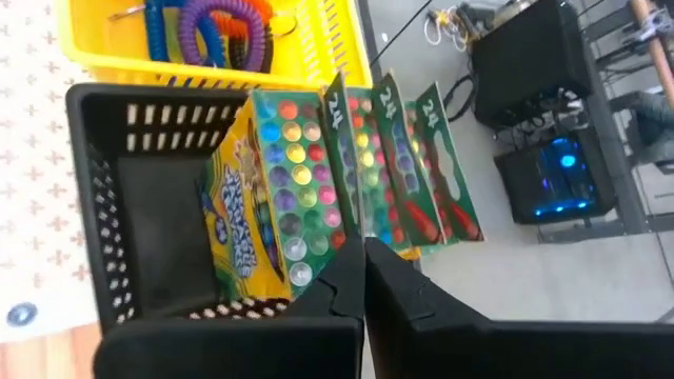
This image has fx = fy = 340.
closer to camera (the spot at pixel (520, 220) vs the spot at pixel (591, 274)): The spot at pixel (520, 220).
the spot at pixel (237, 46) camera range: 0.7 feet.
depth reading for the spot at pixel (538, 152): 6.8 feet.
